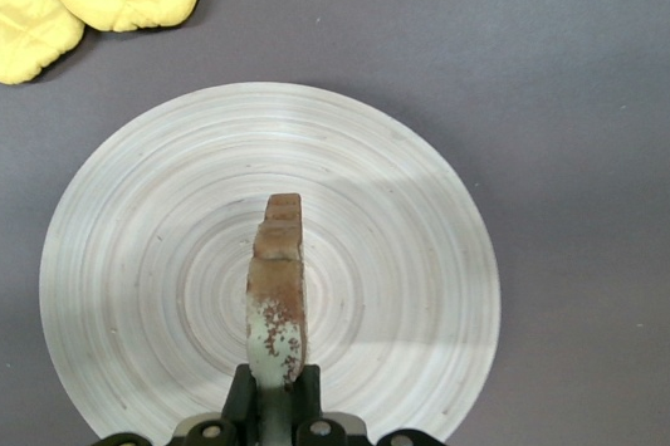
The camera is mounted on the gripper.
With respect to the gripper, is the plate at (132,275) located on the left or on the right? Left
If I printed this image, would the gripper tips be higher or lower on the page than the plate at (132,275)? Lower
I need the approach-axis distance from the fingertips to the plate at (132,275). 16.9 cm
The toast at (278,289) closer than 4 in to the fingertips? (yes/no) Yes
